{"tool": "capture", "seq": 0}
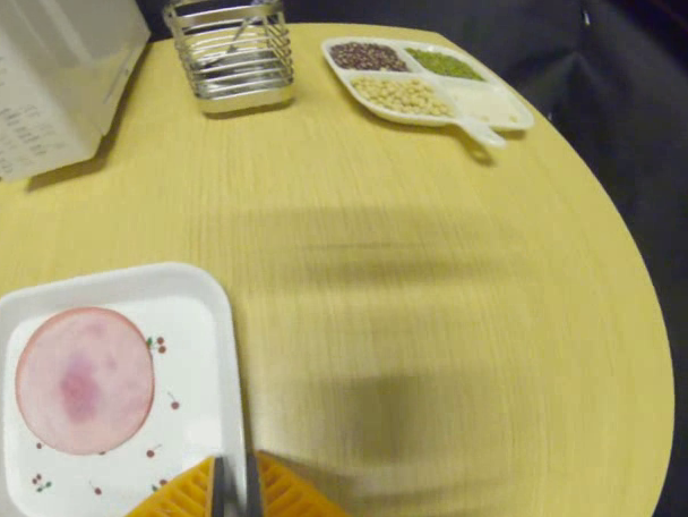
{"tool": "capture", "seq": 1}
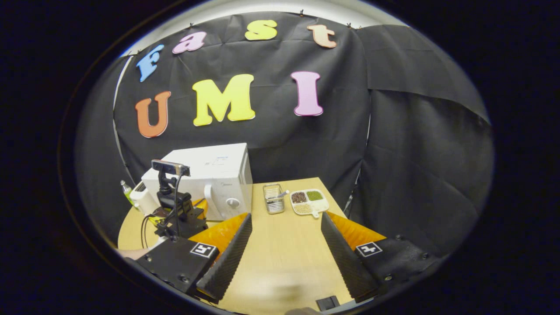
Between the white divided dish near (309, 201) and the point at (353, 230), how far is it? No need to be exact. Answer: 20 inches
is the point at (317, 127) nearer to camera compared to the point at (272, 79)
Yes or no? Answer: no
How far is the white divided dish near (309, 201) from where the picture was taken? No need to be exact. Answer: 23 inches
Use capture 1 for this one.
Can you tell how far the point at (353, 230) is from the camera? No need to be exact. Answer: 4 inches
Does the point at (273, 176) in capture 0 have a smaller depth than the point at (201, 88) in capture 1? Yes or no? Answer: yes
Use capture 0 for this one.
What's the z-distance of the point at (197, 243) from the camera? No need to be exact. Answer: 7 inches
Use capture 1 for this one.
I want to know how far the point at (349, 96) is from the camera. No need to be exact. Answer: 29 inches
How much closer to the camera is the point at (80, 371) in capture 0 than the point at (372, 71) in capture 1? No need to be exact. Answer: 18 inches
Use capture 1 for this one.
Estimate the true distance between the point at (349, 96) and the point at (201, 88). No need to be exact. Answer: 35 inches
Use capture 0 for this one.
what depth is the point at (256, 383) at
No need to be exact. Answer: 6 inches
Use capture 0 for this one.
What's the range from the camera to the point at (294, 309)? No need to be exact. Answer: 7 inches
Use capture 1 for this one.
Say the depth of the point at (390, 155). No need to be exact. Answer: 27 inches
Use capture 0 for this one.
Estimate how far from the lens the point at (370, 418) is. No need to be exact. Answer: 6 inches
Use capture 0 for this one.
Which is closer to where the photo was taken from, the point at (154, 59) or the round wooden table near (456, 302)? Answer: the round wooden table near (456, 302)
